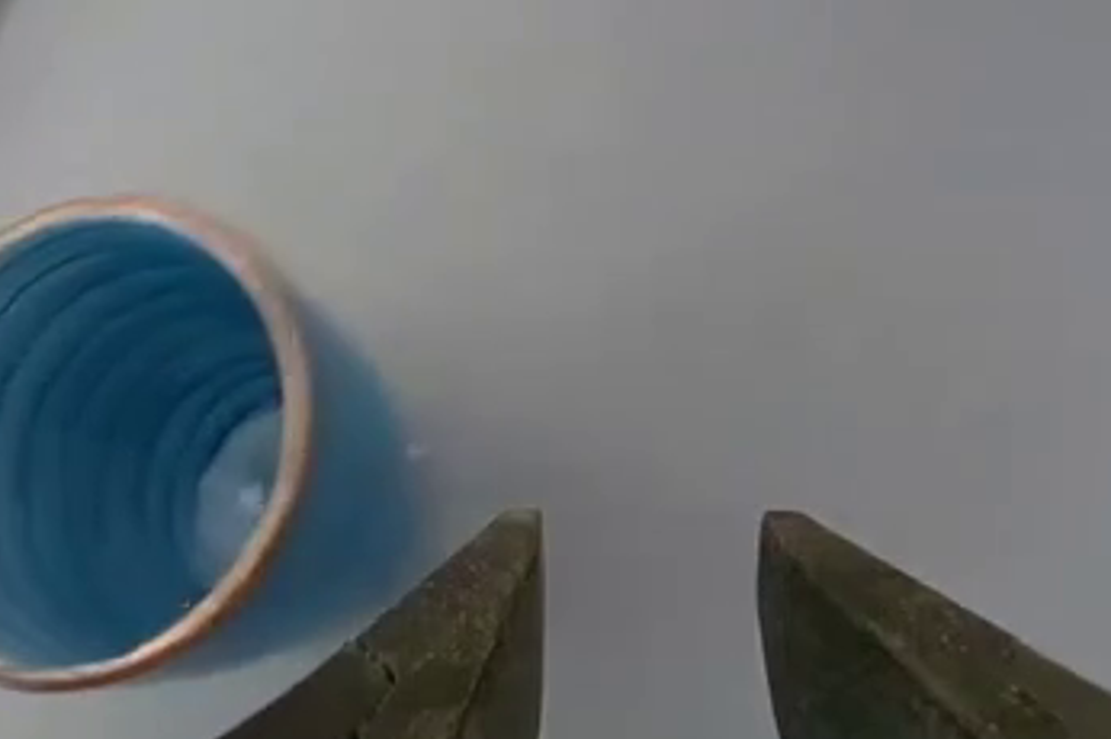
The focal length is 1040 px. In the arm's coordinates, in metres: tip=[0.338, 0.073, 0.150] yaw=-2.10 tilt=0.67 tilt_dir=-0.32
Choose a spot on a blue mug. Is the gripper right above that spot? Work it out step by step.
Blue mug: pixel (85, 445)
Going straight down, the gripper lands at: (705, 637)
Error right in the picture ≈ -0.133 m
Error up in the picture ≈ 0.040 m
Picture right, in the arm's axes = (cos(yaw), sin(yaw)) = (cos(-2.10), sin(-2.10)) = (-0.505, -0.863)
Picture up, in the arm's axes = (-sin(yaw), cos(yaw)) = (0.863, -0.505)
Move = error right * picture right + error up * picture up = -0.133 * (-0.505, -0.863) + 0.040 * (0.863, -0.505) = (0.102, 0.095) m
Goal = tip + move = (0.338, 0.073) + (0.102, 0.095) = (0.440, 0.168) m
Distance to move = sqrt(0.102^2 + 0.095^2) = 0.139 m
Lined up (within 0.02 m)? 0.139 >= 0.02, so no
